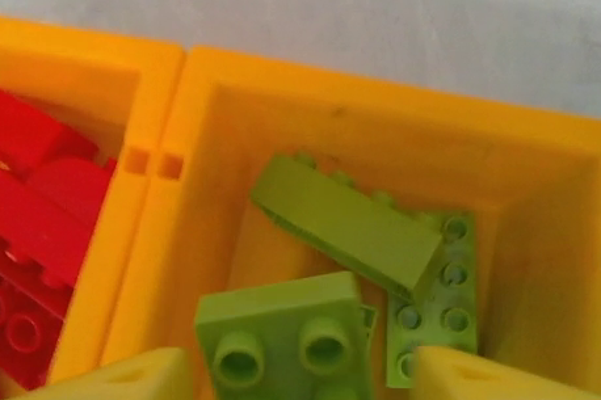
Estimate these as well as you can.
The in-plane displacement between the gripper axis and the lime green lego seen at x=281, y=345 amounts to 0.003 metres to the left and 0.003 metres up.
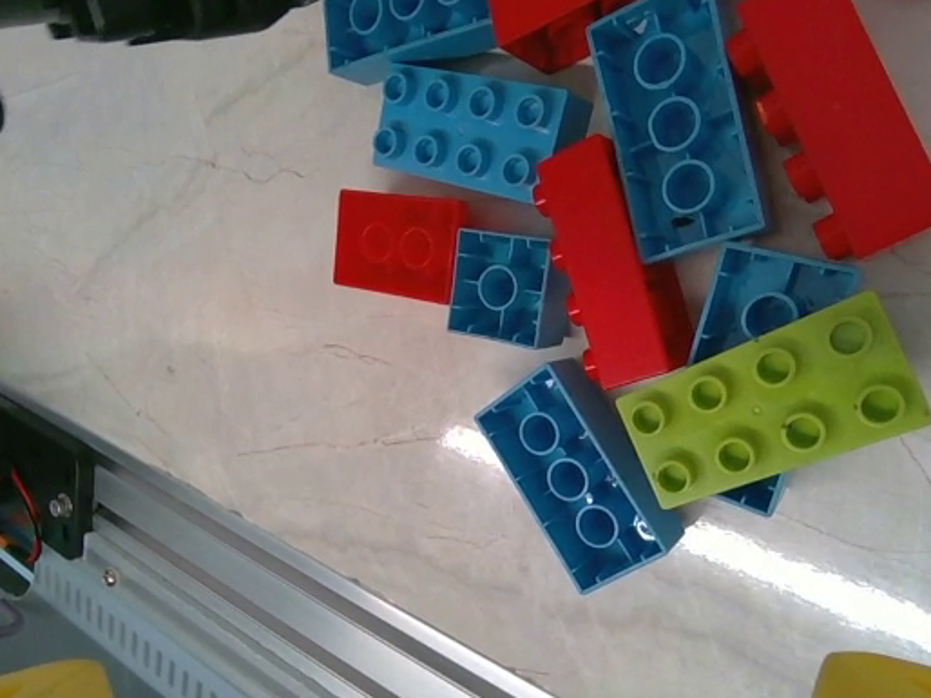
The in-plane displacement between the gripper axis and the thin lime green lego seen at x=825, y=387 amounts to 0.082 metres to the right and 0.010 metres up.
